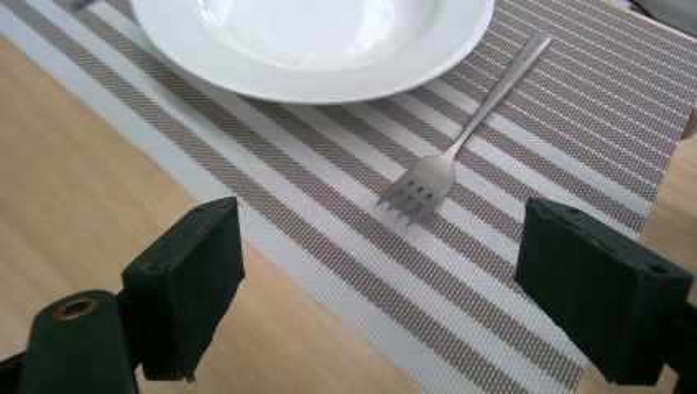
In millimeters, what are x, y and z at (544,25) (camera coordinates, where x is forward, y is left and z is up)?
(253, -141, 122)

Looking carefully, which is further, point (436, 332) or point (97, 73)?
point (97, 73)

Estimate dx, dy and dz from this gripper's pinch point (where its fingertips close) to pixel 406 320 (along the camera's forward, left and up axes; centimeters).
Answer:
(4.7, -1.8, -4.9)

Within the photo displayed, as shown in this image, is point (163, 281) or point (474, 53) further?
point (474, 53)

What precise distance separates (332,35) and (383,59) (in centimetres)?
5.0

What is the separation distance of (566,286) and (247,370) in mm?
125

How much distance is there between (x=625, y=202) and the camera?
19.2 centimetres

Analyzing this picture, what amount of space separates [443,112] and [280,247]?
12.3 centimetres

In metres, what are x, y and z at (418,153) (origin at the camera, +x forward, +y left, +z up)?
(0.199, -0.039, 0.024)

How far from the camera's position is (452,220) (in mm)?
182

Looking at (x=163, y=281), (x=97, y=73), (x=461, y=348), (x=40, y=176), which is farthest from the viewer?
(x=97, y=73)

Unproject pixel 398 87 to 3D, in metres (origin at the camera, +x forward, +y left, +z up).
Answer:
(0.172, -0.024, 0.053)

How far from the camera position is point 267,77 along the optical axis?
178mm

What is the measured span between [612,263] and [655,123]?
8.28 inches

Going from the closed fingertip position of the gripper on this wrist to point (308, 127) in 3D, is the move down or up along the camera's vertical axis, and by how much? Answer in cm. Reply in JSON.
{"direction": "up", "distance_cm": 4.6}

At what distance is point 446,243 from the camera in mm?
176

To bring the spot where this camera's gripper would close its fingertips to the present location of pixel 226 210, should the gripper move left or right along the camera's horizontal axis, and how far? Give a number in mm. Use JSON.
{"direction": "left", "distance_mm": 38}

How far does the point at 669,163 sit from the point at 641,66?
7.8 centimetres

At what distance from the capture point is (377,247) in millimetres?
174

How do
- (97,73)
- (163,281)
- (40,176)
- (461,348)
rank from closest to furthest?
(163,281) < (461,348) < (40,176) < (97,73)

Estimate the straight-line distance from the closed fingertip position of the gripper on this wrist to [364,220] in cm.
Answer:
6.7

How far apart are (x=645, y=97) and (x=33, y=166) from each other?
1.176 feet

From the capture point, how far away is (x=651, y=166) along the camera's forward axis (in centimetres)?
20.3

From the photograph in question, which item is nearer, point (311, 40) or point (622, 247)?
point (622, 247)

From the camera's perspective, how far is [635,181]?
198mm

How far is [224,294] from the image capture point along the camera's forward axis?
0.281 ft

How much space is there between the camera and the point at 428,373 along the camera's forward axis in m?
0.151
